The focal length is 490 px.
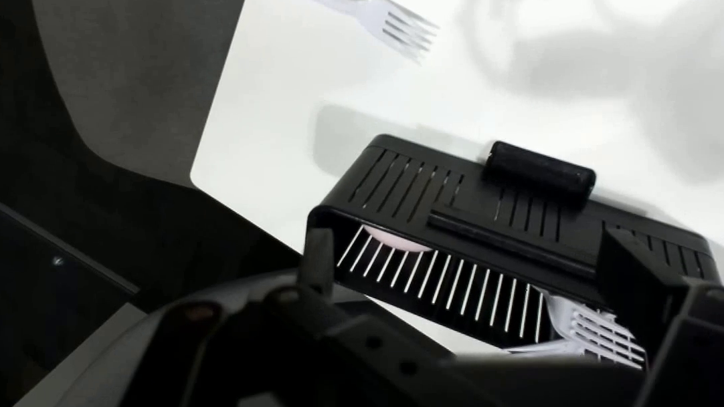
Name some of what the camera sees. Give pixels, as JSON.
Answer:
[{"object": "pale rounded utensil", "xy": [395, 240]}]

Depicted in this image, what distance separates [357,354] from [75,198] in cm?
216.0

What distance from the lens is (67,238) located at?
211.0 centimetres

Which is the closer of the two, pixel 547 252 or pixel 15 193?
pixel 547 252

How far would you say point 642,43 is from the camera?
0.972 ft

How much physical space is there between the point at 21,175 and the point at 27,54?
1.921 feet

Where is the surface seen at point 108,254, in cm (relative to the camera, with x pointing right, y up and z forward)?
(-105.4, -21.1, 206.5)

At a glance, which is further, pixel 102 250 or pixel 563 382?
pixel 102 250

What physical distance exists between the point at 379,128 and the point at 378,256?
0.10 metres

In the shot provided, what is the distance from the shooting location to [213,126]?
450mm

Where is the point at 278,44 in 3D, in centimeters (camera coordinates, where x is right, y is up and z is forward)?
(-6.6, 12.5, 38.3)

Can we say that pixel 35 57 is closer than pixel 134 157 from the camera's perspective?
No

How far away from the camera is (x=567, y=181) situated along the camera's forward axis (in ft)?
1.17

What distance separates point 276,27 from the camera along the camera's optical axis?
0.38 m

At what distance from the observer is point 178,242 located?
1.85m

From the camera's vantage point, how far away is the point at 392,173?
0.35 metres

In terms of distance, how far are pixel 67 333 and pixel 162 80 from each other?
2323 millimetres

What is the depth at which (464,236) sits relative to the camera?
316 mm
